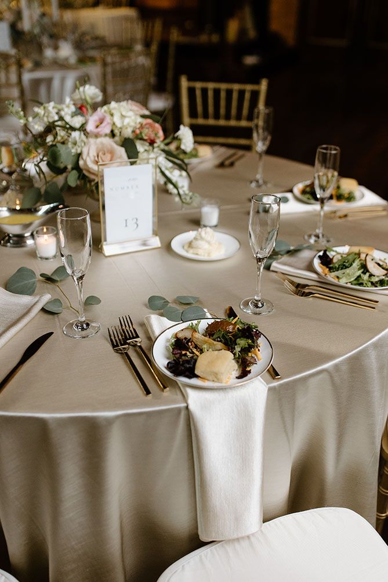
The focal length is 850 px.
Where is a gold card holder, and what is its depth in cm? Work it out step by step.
Location: (129, 205)
Opposite edges: (127, 252), (129, 160)
Size in pixels = sqrt((129 - 127)^2 + (252 - 160)^2) = 92 px
Real size ≈ 18.3 cm
Depth = focal length * real size / size in pixels = 850 * 18.3 / 92 = 169.1 cm
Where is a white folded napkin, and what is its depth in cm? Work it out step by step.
Location: (224, 452)
Opposite edges: (170, 322), (240, 537)
Size in pixels = sqrt((240 - 170)^2 + (537 - 322)^2) = 226 px
Real size ≈ 34.3 cm
Depth = focal length * real size / size in pixels = 850 * 34.3 / 226 = 129.0 cm
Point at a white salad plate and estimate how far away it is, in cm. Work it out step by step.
Location: (166, 357)
Opposite edges: (151, 350), (268, 366)
Size in pixels = sqrt((268 - 151)^2 + (366 - 350)^2) = 118 px
Real size ≈ 18.5 cm
Depth = focal length * real size / size in pixels = 850 * 18.5 / 118 = 133.3 cm
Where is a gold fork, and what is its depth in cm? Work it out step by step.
Location: (326, 290)
Opposite edges: (276, 274), (377, 304)
Size in pixels = sqrt((377 - 276)^2 + (304 - 274)^2) = 105 px
Real size ≈ 19.3 cm
Depth = focal length * real size / size in pixels = 850 * 19.3 / 105 = 156.2 cm
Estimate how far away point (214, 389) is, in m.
1.274
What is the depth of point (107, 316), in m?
1.465
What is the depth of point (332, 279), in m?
1.577
